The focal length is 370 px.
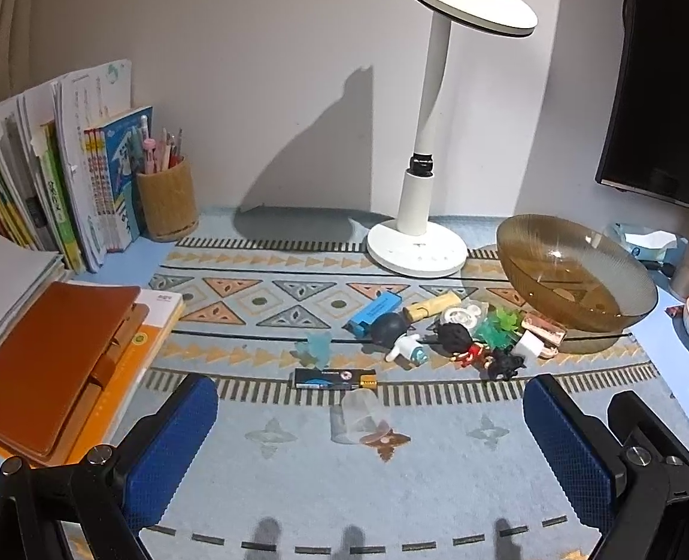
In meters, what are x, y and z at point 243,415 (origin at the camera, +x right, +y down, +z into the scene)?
(-0.095, 0.127, 0.319)

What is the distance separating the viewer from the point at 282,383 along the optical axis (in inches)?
13.95

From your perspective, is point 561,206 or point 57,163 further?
point 561,206

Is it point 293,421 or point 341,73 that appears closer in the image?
point 293,421

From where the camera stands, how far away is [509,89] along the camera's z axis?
0.51 meters

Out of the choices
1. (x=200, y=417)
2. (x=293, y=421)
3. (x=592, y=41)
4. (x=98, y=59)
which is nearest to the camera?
(x=200, y=417)

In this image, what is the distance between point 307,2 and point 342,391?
540 mm

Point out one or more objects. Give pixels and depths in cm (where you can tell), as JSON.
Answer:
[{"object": "amber glass bowl", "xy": [575, 278]}, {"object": "orange notebook", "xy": [48, 350]}, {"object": "black flat stick", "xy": [334, 378], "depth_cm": 35.1}, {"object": "white desk lamp", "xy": [419, 242], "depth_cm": 56.3}, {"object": "pen holder", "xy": [166, 203], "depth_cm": 53.0}]

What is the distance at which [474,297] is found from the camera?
1.585 ft

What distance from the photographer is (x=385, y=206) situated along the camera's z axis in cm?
64.4

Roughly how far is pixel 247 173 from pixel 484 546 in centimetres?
62.2

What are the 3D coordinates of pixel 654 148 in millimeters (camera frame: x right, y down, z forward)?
(530, -224, 435)

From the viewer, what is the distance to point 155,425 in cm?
8.1

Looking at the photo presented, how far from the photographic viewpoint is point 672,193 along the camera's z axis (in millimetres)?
474

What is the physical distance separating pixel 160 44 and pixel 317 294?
0.50m

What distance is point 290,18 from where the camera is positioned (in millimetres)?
457

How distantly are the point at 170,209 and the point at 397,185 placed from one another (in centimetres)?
38.6

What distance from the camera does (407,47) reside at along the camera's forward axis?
48.1cm
